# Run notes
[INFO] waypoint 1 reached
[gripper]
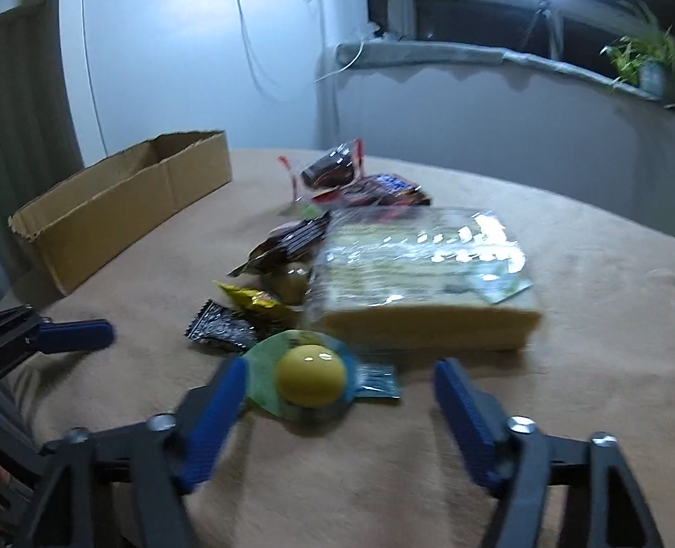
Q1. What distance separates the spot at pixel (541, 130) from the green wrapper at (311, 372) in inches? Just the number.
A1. 30.1

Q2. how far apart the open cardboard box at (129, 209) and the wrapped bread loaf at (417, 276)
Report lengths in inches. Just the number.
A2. 10.3

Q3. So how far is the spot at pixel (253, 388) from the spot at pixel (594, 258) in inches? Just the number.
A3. 11.1

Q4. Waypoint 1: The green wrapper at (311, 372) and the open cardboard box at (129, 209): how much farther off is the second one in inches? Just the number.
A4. 5.1

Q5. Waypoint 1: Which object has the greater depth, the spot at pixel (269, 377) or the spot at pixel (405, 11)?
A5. spot at pixel (405, 11)

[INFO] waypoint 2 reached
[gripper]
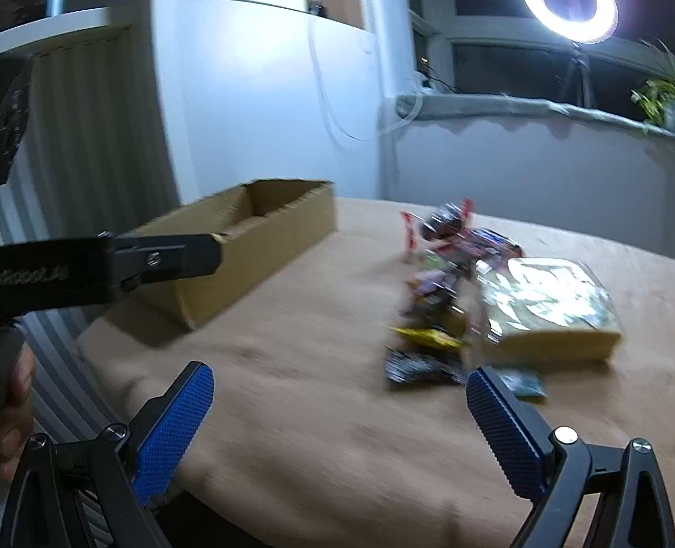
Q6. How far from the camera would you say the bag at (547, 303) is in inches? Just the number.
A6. 7.2

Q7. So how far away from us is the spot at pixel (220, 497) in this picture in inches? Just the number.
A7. 5.0

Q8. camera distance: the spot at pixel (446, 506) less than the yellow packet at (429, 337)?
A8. yep

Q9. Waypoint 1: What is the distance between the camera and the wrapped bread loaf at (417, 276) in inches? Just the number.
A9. 5.8

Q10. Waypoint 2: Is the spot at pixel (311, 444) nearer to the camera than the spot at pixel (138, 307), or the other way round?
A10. spot at pixel (311, 444)

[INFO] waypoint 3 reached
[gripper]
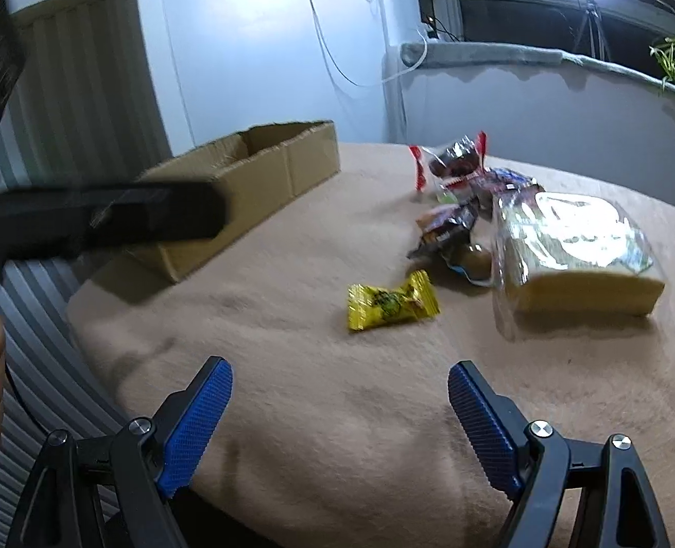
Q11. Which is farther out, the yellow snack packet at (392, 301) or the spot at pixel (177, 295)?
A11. spot at pixel (177, 295)

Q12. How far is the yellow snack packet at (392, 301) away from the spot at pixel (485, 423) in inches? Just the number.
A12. 3.7

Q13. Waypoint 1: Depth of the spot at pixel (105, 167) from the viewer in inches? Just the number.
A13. 13.4

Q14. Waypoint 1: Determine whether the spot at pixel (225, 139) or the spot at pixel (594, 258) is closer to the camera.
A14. spot at pixel (594, 258)

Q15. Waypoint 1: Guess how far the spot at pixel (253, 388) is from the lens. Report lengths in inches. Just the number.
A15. 5.2

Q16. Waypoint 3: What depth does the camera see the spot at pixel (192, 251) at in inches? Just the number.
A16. 9.2

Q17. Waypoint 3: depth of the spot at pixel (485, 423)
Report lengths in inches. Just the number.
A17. 3.1

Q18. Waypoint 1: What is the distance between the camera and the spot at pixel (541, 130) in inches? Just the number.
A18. 22.6

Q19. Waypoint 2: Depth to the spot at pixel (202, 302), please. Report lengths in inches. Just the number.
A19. 10.2

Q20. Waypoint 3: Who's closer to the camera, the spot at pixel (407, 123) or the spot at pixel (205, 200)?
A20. spot at pixel (205, 200)

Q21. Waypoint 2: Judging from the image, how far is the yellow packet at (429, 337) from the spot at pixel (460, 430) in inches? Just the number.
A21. 2.6

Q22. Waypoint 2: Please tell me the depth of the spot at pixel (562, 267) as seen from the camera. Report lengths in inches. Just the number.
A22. 8.1

